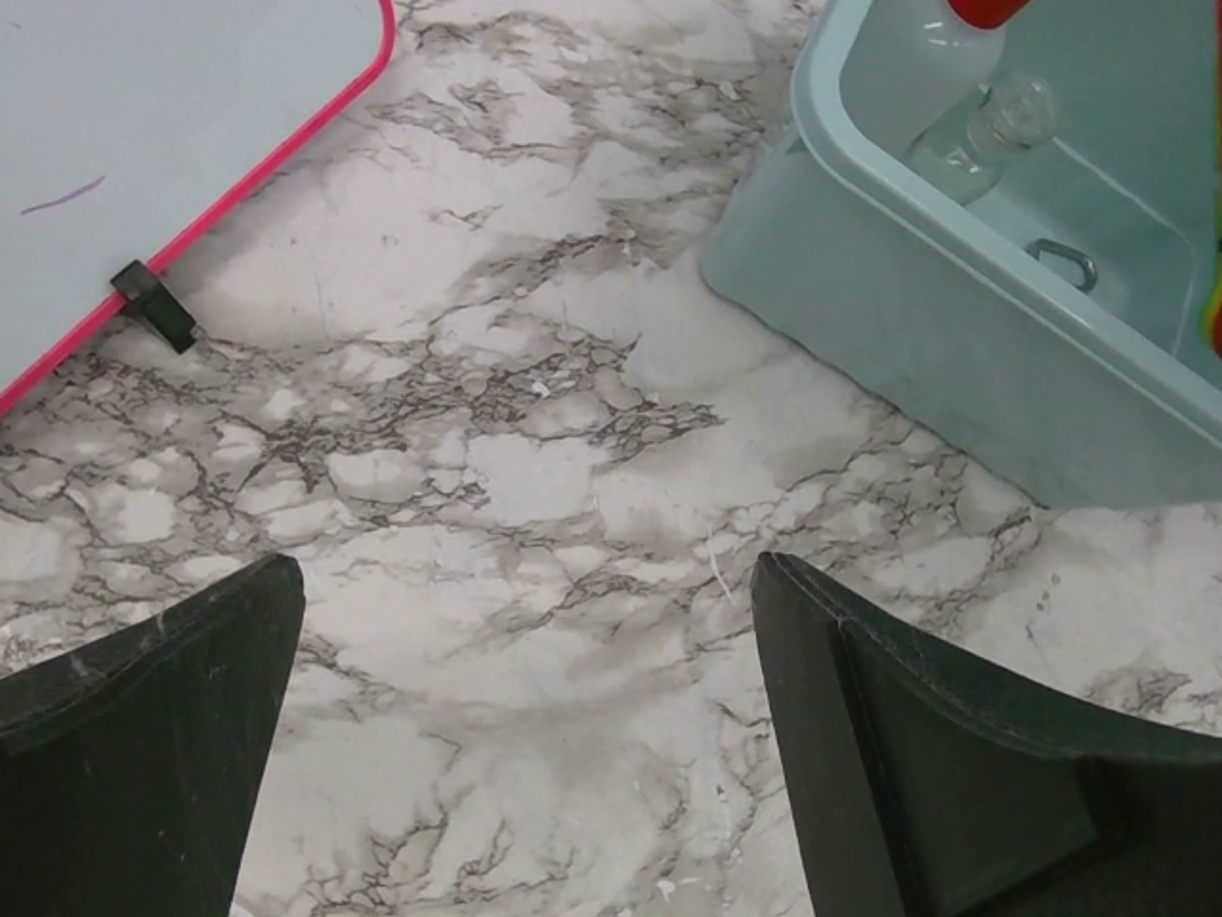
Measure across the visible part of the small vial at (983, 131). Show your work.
Physical size ≈ 3.5 cm
Opposite edges: (961, 105), (1009, 162)
Size in pixels = √((1009 - 961)² + (162 - 105)²) = 75 px
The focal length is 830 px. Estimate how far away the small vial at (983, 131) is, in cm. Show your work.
Distance from the camera = focal length × physical size / size in pixels = 830 × 3.5 / 75 = 38.7 cm
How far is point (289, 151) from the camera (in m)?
0.334
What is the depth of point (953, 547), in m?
0.427
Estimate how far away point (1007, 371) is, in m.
0.342
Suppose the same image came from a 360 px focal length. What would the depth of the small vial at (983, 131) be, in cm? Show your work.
Distance from the camera = focal length × physical size / size in pixels = 360 × 3.5 / 75 = 16.8 cm
